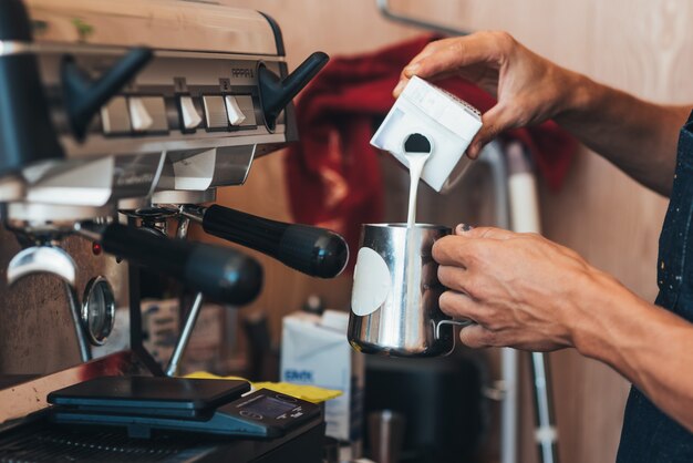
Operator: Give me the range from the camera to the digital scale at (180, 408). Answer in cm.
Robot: 109.0 centimetres
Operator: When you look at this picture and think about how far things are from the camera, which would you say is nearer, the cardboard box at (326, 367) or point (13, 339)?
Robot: point (13, 339)
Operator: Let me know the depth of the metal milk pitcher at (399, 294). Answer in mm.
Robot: 1174 millimetres
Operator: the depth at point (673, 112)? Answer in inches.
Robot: 60.0 inches
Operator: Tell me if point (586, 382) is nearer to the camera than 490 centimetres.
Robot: yes
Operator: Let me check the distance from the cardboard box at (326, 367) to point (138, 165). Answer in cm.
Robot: 49.5 centimetres
